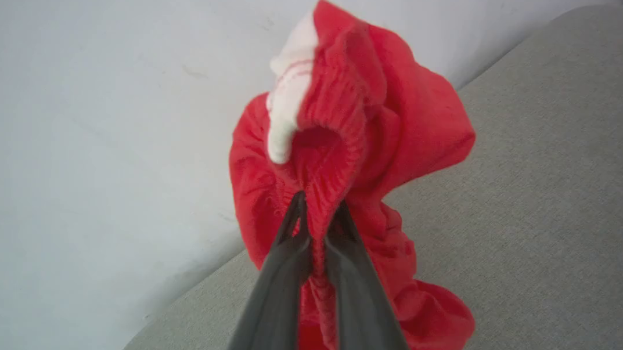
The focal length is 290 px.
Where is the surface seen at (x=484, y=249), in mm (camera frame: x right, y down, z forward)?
(204, 88, 328)

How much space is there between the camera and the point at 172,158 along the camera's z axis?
409 mm

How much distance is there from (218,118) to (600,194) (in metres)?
0.50

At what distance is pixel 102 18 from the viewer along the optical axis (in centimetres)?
25.8

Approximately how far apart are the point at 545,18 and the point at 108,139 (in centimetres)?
80.5

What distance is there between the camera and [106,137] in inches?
13.67

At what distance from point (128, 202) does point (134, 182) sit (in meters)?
0.04

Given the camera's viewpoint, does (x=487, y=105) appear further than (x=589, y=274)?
Yes

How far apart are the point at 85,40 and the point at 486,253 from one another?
478 mm

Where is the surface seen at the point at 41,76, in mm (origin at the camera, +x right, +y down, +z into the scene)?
(-262, -95, 273)

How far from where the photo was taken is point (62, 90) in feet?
0.95

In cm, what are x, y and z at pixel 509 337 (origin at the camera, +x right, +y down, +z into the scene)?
(19.9, 16.5, 27.9)

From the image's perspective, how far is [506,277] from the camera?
0.31m

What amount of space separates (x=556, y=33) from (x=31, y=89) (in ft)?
2.66

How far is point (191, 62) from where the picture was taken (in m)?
0.32

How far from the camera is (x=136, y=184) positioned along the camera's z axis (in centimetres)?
41.5

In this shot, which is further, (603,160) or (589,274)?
(603,160)

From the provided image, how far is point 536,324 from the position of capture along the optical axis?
0.28 m

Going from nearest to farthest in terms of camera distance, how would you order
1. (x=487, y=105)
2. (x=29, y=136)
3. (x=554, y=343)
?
(x=554, y=343) → (x=29, y=136) → (x=487, y=105)

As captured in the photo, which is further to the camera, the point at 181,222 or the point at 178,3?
the point at 181,222

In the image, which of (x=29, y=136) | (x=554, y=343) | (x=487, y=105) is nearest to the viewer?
(x=554, y=343)

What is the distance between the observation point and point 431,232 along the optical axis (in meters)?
0.36

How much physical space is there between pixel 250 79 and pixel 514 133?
0.39m
